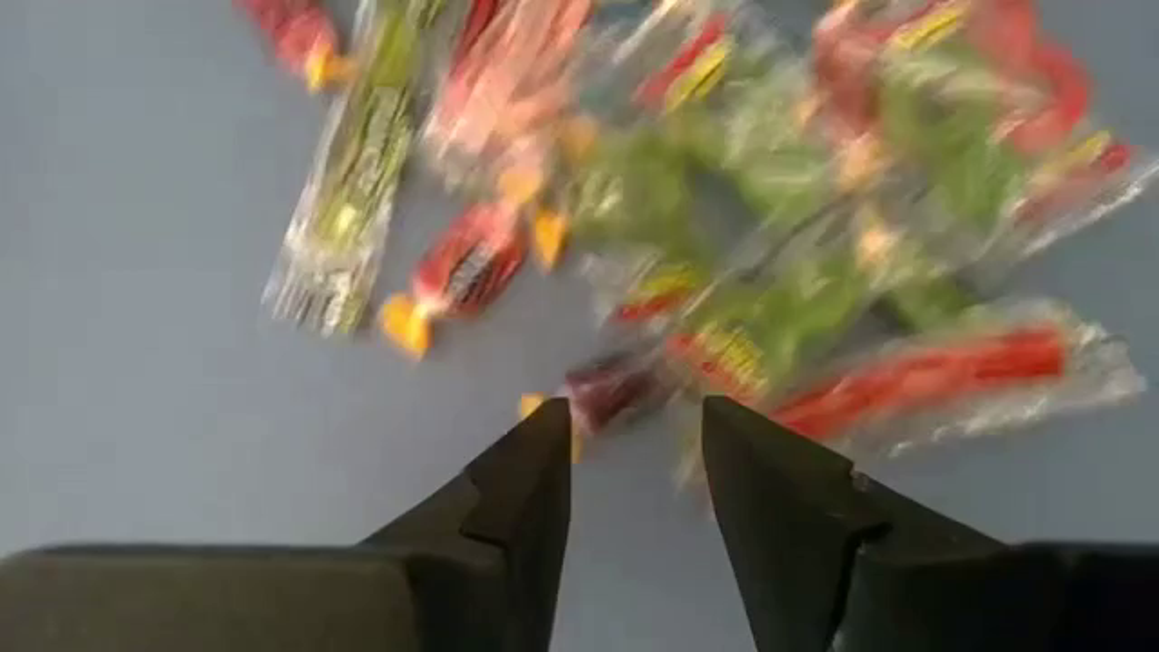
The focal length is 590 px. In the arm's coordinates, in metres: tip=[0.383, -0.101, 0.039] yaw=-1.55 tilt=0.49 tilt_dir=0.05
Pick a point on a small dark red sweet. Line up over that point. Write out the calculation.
Small dark red sweet: at (607, 392)
Spot straight below the gripper: (627, 428)
Error right in the image ≈ -0.006 m
Error up in the image ≈ 0.009 m
Image right, in the arm's axes = (cos(yaw), sin(yaw)) = (cos(-1.55), sin(-1.55)) = (0.021, -1.000)
Image up, in the arm's axes = (-sin(yaw), cos(yaw)) = (1.000, 0.021)
Move = error right × image right + error up × image up = -0.006 × (0.021, -1.000) + 0.009 × (1.000, 0.021) = (0.009, 0.006) m
Goal = tip + move = (0.383, -0.101) + (0.009, 0.006) = (0.392, -0.095) m
Distance to move = √(0.009² + 0.006²) = 0.011 m
Lined up before the move (within 0.02 m)? 0.011 < 0.02, so yes
